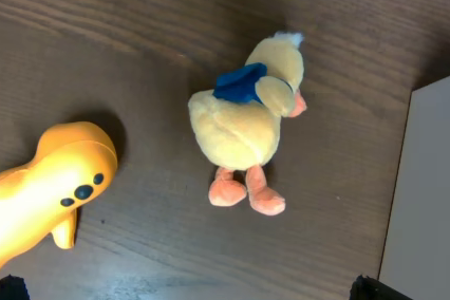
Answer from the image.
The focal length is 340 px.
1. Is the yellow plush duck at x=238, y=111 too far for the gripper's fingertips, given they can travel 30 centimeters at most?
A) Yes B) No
B
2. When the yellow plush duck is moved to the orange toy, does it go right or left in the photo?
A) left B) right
A
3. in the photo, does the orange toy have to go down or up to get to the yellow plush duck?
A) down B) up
B
